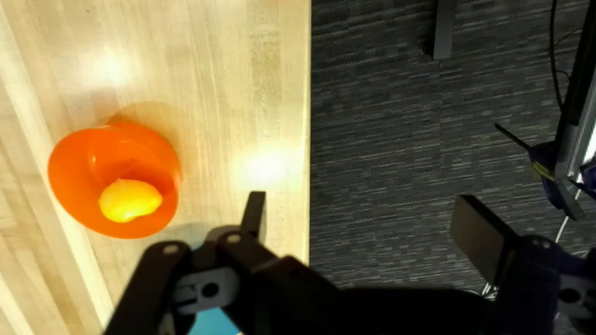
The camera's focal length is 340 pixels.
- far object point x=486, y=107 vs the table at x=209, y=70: point x=486, y=107
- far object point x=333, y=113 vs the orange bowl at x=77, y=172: point x=333, y=113
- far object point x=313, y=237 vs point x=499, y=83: point x=313, y=237
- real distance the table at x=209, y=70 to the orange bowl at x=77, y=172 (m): 0.17
